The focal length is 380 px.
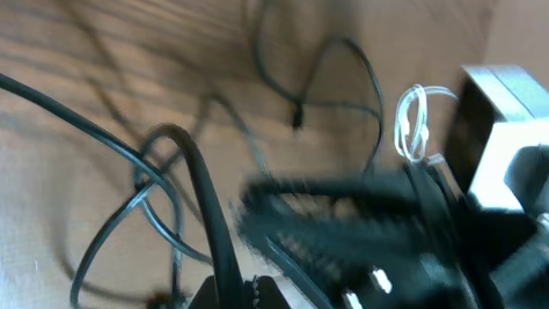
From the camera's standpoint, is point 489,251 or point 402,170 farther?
point 402,170

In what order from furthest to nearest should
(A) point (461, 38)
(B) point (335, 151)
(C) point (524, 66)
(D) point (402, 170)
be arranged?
(C) point (524, 66) > (A) point (461, 38) > (B) point (335, 151) > (D) point (402, 170)

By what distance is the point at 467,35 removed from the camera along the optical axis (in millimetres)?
701

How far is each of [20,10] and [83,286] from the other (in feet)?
0.525

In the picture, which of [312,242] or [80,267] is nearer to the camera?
[312,242]

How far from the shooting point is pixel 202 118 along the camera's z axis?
27.1 centimetres

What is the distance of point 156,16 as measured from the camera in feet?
0.752

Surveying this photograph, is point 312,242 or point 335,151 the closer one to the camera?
point 312,242

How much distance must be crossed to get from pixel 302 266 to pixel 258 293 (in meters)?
0.099

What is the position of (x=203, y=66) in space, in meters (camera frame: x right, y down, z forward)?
(-0.051, -0.062, 0.264)

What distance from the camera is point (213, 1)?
261 millimetres

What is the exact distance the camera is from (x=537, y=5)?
75.6 cm

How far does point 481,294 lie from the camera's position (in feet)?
0.504

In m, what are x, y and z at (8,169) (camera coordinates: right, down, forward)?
(-0.136, 0.008, 0.179)

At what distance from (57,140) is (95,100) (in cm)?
3.1

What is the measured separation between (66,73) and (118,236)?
0.349 feet

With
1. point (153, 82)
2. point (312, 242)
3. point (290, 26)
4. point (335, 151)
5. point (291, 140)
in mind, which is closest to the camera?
point (312, 242)

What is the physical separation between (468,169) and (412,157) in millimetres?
473

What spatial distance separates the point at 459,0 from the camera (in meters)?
0.637

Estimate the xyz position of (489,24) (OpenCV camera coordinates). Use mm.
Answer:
(428, -260, 797)

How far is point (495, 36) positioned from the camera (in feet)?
2.615

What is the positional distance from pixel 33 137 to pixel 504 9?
0.880 metres

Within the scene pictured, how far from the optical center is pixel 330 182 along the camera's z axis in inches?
7.23
